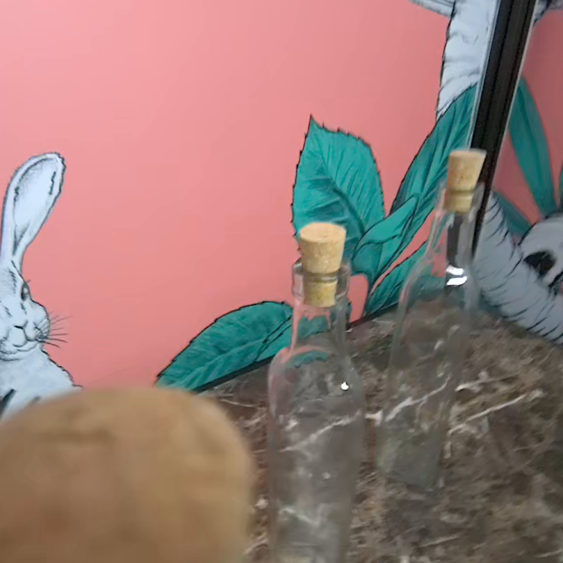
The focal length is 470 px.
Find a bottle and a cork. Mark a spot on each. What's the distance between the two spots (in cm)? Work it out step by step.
Bottle: pixel (440, 294), depth ≈ 34.9 cm
Cork: pixel (319, 235), depth ≈ 23.0 cm
Gap in the image plane ≈ 11.9 cm
Depth gap = 34.9 − 23.0 = 11.9 cm
Total distance = √(gap in the image plane² + depth gap²) = √(11.9² + 11.9²) = 16.8 cm
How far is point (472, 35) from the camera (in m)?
0.606
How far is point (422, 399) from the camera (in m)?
0.390
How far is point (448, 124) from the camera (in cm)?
65.3
